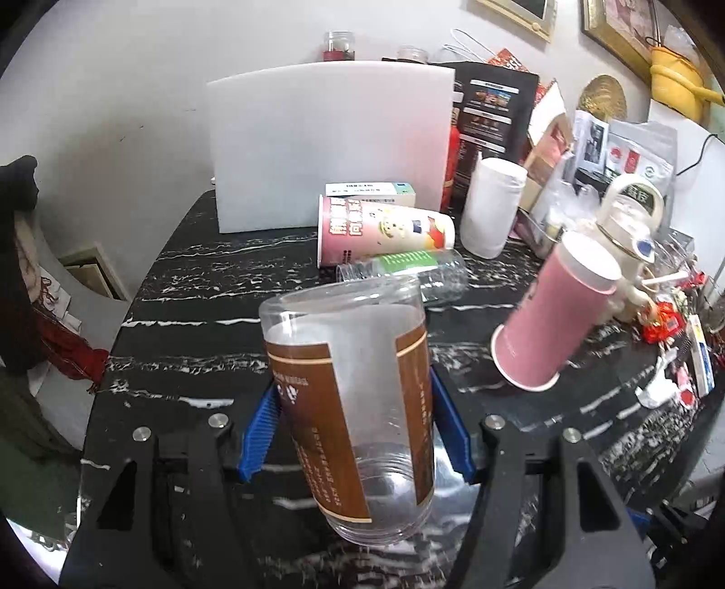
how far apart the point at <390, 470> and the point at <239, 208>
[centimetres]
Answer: 41.3
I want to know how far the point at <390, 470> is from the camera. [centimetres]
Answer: 8.0
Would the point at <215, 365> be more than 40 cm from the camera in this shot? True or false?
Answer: False
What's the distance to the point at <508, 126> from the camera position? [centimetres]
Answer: 33.0
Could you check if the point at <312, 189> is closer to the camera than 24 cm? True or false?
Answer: False
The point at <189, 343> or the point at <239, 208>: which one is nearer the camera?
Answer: point at <189, 343>
